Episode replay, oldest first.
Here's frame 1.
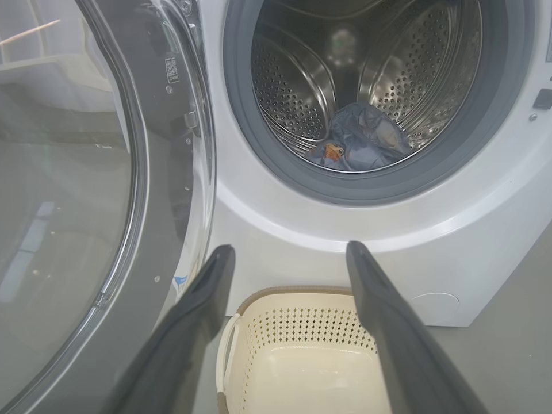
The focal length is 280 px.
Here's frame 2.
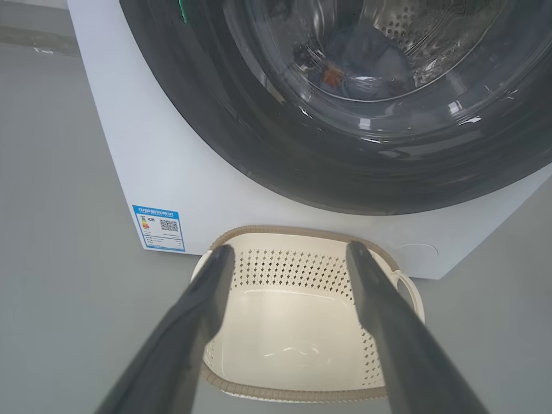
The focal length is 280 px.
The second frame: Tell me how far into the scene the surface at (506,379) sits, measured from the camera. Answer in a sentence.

The surface at (506,379) appears at a camera distance of 439 mm.

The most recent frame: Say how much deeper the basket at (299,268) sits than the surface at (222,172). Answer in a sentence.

With the surface at (222,172) set to zero depth, the basket at (299,268) sits at 113 mm.

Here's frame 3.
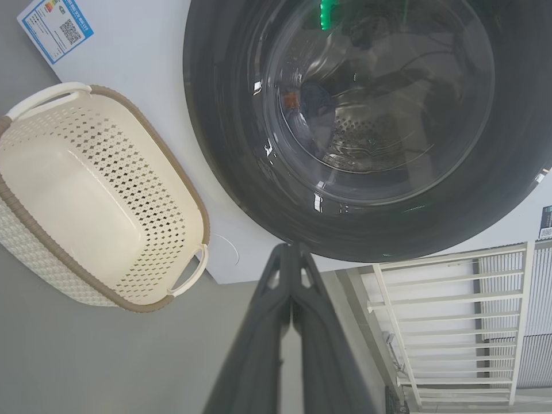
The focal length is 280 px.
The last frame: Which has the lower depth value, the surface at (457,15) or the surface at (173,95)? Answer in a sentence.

Weighing the surface at (457,15) against the surface at (173,95) for camera distance, the nearer is the surface at (457,15).

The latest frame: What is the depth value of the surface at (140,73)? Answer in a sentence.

The distance from the camera to the surface at (140,73) is 412 mm.

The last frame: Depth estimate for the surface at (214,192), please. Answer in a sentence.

The distance between the lens and the surface at (214,192) is 517 mm.

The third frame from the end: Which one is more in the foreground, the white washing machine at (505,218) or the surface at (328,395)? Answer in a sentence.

For the white washing machine at (505,218) versus the surface at (328,395), closer to the camera is the white washing machine at (505,218).

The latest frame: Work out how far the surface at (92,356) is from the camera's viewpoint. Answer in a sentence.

Seen from the camera, the surface at (92,356) lies at a depth of 426 mm.

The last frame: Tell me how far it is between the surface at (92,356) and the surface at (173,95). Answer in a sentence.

From the surface at (92,356) to the surface at (173,95) it is 401 mm.

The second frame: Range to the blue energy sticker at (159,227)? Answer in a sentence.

The photo places the blue energy sticker at (159,227) at a depth of 462 mm.

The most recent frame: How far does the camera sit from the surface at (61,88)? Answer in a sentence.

From the lens, the surface at (61,88) is about 333 mm away.

